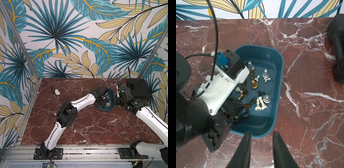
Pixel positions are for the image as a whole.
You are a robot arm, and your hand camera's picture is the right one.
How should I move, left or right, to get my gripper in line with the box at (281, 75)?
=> right
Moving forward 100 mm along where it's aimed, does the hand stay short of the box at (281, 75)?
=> yes
